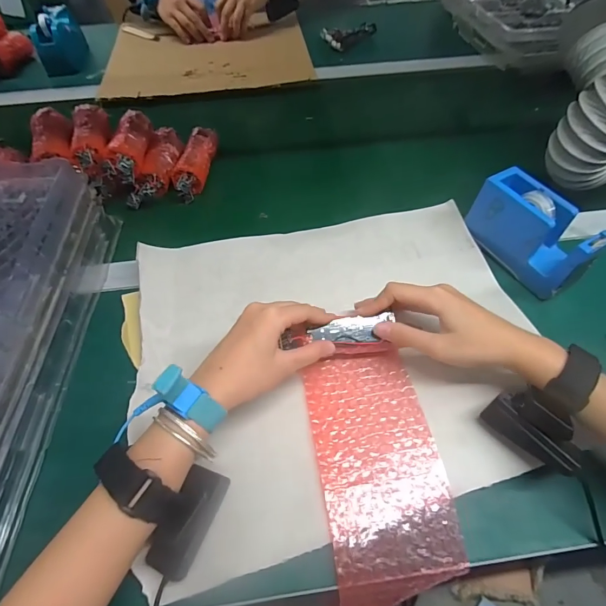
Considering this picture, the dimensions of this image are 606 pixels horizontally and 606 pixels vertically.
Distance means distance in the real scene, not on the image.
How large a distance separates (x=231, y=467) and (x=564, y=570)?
3.328 feet

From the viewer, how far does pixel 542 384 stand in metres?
0.293

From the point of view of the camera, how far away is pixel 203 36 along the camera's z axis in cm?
78.4

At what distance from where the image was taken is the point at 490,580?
1.551ft

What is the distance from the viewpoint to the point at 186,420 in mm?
262

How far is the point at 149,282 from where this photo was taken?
1.333 ft

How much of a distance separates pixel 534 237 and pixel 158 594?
0.453 meters

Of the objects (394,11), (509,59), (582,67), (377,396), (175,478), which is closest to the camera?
(175,478)

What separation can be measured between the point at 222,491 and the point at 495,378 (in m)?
0.256

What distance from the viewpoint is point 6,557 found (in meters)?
0.287

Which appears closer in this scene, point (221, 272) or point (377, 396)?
point (377, 396)

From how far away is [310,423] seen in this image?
0.335 m

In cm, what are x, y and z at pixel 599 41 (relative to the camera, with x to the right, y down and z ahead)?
(33.3, -29.3, 42.6)

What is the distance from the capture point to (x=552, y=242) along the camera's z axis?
1.369 feet

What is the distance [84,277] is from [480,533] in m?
0.443

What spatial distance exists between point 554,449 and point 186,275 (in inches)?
14.66

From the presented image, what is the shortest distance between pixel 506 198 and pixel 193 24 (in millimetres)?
728

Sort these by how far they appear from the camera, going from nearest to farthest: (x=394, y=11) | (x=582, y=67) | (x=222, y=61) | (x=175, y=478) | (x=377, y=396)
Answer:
(x=175, y=478) < (x=377, y=396) < (x=582, y=67) < (x=222, y=61) < (x=394, y=11)

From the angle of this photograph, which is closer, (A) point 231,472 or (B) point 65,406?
(A) point 231,472

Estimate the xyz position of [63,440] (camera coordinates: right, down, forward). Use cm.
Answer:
(-22.0, 12.6, 34.8)

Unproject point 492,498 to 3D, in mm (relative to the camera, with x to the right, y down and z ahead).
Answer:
(150, 155, 301)

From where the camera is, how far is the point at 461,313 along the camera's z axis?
1.032ft
